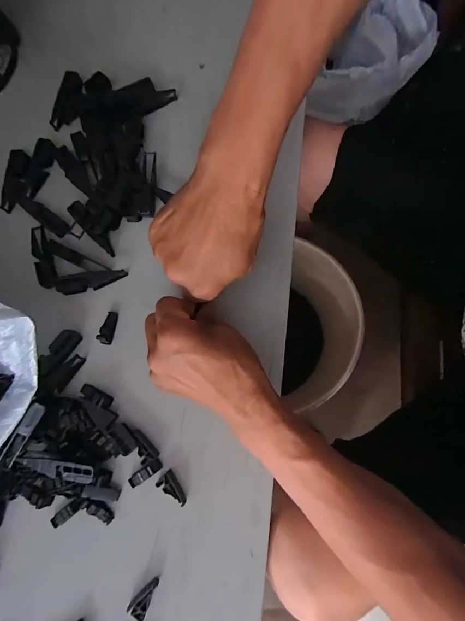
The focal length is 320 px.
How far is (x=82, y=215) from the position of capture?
314 millimetres

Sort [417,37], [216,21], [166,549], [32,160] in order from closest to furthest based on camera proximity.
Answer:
[166,549] → [32,160] → [216,21] → [417,37]

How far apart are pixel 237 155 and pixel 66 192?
0.681ft

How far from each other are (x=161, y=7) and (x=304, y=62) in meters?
0.32

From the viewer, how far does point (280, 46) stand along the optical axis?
0.18 m

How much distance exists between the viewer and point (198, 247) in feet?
0.75

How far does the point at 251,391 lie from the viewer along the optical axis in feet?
0.76

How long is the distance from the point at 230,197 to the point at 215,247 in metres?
0.04

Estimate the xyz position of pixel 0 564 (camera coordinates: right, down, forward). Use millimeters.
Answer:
(-196, 215, 274)

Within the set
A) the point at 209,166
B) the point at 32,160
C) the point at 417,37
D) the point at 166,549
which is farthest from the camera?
the point at 417,37

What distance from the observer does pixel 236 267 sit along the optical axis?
0.24m

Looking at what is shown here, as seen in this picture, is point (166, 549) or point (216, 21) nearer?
point (166, 549)

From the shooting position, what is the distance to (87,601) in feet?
0.86

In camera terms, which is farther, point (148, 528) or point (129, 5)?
point (129, 5)

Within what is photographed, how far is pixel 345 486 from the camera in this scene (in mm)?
215

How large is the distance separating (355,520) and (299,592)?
9.3cm

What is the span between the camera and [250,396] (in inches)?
9.14

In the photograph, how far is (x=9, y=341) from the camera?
26.6 centimetres

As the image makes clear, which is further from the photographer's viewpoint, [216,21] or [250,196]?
[216,21]

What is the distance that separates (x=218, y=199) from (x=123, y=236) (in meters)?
0.14

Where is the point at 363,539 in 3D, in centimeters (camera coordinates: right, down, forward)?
(8.4, 14.6, 20.7)

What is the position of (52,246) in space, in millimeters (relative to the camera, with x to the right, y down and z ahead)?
(-177, -62, 319)

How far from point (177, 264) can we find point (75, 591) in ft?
0.91
